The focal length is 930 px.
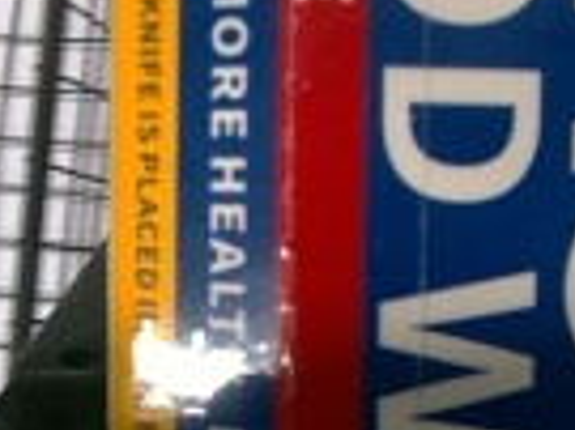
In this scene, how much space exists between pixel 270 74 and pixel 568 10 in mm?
17

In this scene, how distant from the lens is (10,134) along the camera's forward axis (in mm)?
243

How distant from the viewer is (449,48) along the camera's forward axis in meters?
0.052

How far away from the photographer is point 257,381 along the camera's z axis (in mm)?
55

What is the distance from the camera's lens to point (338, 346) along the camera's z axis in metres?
0.054

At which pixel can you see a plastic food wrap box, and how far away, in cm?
(530, 206), 5.3 cm

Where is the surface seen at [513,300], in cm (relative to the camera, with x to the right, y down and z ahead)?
(1.3, 0.5, 5.3)

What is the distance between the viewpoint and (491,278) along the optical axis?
53 mm

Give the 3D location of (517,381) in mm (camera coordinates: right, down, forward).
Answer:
(14, 10, 53)

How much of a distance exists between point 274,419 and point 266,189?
0.014 metres

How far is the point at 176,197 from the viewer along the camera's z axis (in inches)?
2.16

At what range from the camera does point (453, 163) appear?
2.08 inches

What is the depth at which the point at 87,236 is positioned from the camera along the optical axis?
0.772 feet
